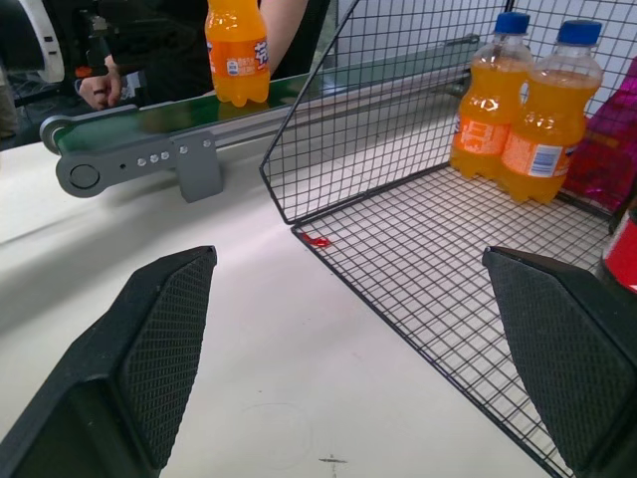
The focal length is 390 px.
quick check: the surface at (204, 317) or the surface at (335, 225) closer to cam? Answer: surface at (204, 317)
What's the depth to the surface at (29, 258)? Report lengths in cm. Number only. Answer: 33.7
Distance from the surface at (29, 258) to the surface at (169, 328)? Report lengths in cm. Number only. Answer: 34.4
